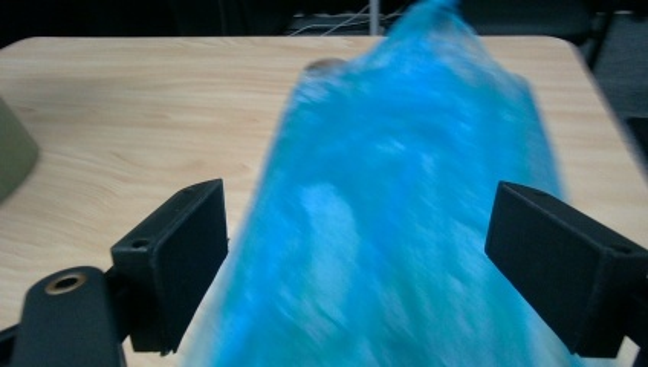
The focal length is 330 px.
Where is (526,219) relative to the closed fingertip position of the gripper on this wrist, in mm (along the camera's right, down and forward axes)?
(42, 3, -29)

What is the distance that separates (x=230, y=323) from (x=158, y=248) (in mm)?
127

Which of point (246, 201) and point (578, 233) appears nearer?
point (578, 233)

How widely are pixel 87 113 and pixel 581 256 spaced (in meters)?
0.43

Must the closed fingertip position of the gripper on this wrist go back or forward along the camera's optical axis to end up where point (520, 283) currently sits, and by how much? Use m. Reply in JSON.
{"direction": "back", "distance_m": 0.027}

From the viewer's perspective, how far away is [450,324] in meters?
0.16

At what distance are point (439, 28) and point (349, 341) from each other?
318 mm

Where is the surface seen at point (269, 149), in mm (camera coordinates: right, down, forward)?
(-45, -28, 277)

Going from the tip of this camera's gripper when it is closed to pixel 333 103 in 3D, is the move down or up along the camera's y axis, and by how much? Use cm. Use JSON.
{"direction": "up", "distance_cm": 7.7}

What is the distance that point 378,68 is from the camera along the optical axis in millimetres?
329

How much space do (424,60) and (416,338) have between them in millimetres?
259

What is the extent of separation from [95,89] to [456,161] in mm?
414

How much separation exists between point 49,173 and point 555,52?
1.624ft

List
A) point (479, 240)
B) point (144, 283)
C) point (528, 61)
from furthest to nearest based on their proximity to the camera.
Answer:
point (528, 61) → point (479, 240) → point (144, 283)

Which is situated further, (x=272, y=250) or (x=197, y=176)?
(x=197, y=176)

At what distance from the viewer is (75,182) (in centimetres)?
27.6

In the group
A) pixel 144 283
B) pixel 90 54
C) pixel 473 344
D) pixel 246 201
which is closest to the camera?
pixel 144 283

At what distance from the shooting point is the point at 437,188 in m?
0.22

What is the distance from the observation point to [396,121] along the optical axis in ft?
0.90

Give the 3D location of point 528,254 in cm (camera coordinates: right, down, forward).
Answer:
(5.1, 1.8, 8.3)

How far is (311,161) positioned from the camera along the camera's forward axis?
0.805 feet

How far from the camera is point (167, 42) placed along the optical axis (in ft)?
1.58

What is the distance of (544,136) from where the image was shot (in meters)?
0.25

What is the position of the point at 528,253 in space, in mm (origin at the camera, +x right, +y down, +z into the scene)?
(51, 17, 83)

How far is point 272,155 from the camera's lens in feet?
0.86

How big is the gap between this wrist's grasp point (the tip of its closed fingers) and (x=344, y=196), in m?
0.11

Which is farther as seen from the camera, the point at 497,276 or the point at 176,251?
the point at 497,276
